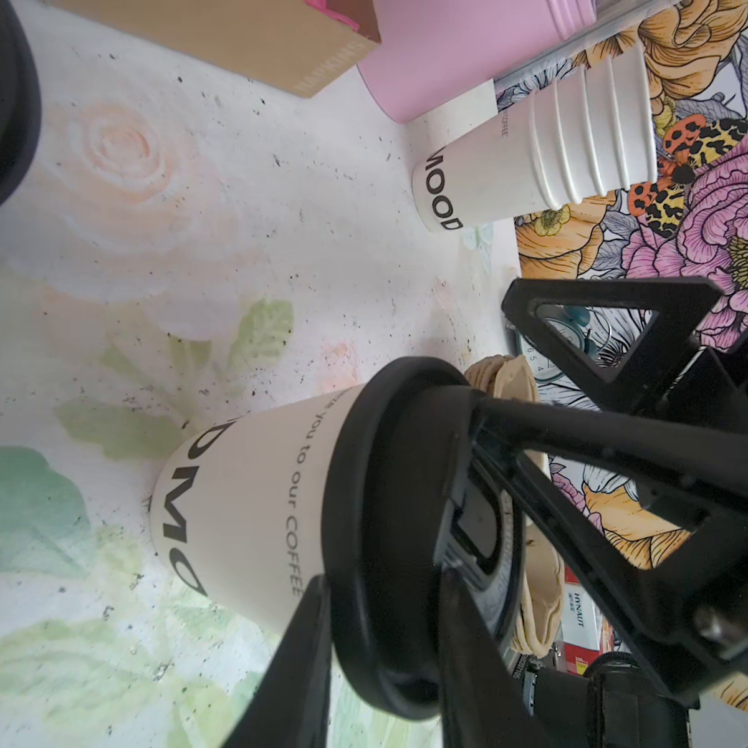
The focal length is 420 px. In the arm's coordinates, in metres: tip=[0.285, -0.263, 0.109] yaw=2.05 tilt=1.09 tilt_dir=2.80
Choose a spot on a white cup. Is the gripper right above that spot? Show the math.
White cup: at (255, 506)
Where the gripper would land: (191, 548)
Error right in the image ≈ -0.010 m (measured parallel to the ground, though from here the point appears right of the landing spot)
Error up in the image ≈ 0.018 m
Image right, in the arm's axes = (cos(yaw), sin(yaw)) = (cos(2.05), sin(2.05)) = (-0.461, 0.887)
Image up, in the arm's axes = (-sin(yaw), cos(yaw)) = (-0.887, -0.461)
Move = error right * image right + error up * image up = -0.010 * (-0.461, 0.887) + 0.018 * (-0.887, -0.461) = (-0.011, -0.017) m
Goal = tip + move = (0.285, -0.263) + (-0.011, -0.017) = (0.274, -0.280) m
Distance to move = sqrt((-0.011)^2 + (-0.017)^2) = 0.02025 m
Lined up (within 0.02 m)? 0.02025 >= 0.02, so no
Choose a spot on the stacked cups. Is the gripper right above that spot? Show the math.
Stacked cups: at (533, 169)
Where the gripper would land: (191, 548)
Error right in the image ≈ 0.210 m
Error up in the image ≈ 0.221 m
Image right, in the arm's axes = (cos(yaw), sin(yaw)) = (cos(2.05), sin(2.05)) = (-0.461, 0.887)
Image up, in the arm's axes = (-sin(yaw), cos(yaw)) = (-0.887, -0.461)
Move = error right * image right + error up * image up = 0.210 * (-0.461, 0.887) + 0.221 * (-0.887, -0.461) = (-0.293, 0.084) m
Goal = tip + move = (0.285, -0.263) + (-0.293, 0.084) = (-0.008, -0.179) m
Distance to move = sqrt((-0.293)^2 + 0.084^2) = 0.305 m
Lined up (within 0.02 m)? 0.305 >= 0.02, so no
